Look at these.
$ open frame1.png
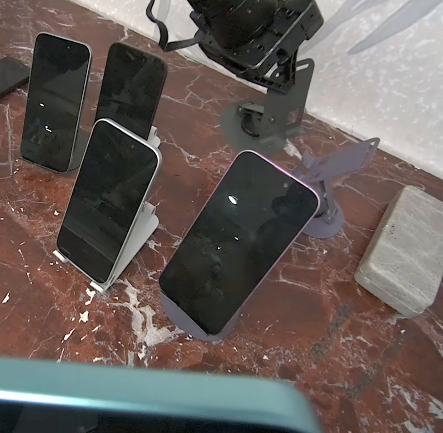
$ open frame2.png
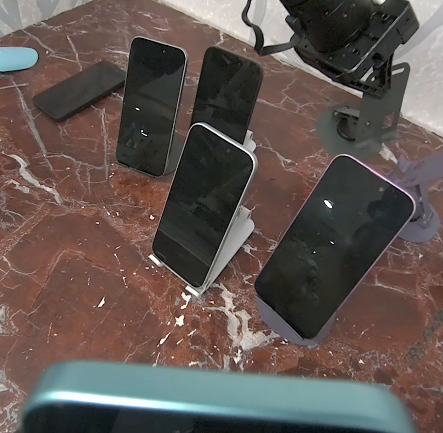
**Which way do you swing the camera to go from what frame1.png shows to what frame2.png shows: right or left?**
Left.

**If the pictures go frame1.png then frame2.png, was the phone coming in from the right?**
No.

